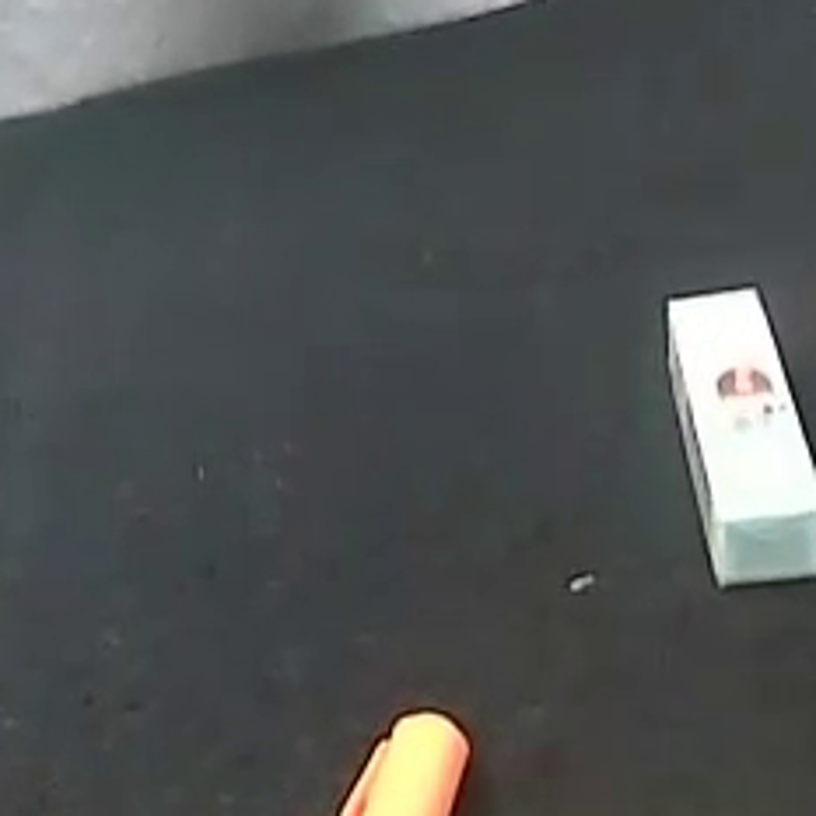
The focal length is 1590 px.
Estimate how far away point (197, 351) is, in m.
0.349
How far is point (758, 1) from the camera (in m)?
0.382
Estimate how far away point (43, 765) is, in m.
0.270
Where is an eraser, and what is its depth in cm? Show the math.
Position in the image: (758, 485)
Endpoints: (688, 450), (801, 424)
Size in pixels = √((801 - 688)² + (450 - 424)²) = 116 px
Real size ≈ 1.8 cm
Distance from the camera = focal length × real size / size in pixels = 1590 × 1.8 / 116 = 24.7 cm
